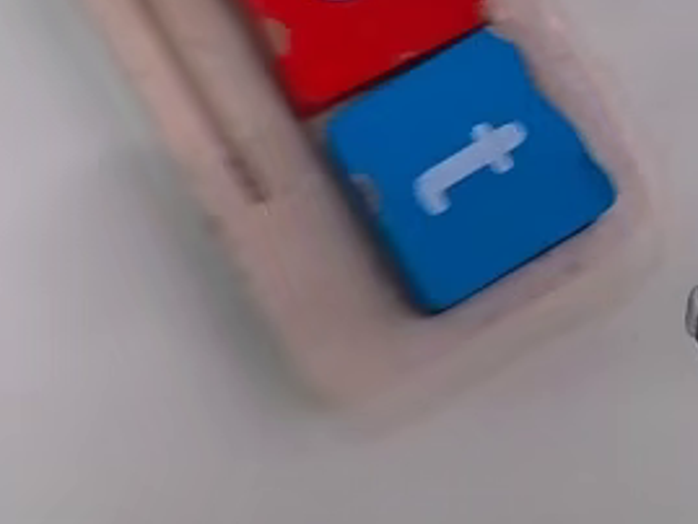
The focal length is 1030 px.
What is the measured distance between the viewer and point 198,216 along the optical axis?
145 mm

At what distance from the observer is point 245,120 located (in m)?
0.147

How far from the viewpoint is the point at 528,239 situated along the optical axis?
0.137m

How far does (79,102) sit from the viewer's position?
149 mm

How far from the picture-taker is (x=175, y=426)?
0.465ft

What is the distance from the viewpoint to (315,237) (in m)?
0.145

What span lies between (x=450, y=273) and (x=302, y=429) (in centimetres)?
3.0

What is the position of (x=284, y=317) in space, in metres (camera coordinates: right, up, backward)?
(-0.009, -0.008, -0.144)

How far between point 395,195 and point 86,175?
46 millimetres

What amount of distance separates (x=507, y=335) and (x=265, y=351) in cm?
3.4

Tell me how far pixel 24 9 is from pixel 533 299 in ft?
0.284

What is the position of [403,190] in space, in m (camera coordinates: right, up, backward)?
(0.007, 0.009, -0.137)

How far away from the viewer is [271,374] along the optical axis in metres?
0.143

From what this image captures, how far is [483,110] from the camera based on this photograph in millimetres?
139

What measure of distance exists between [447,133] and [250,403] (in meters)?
0.046

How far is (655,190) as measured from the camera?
0.152m

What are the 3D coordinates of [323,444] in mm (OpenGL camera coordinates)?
(-4, -25, -143)
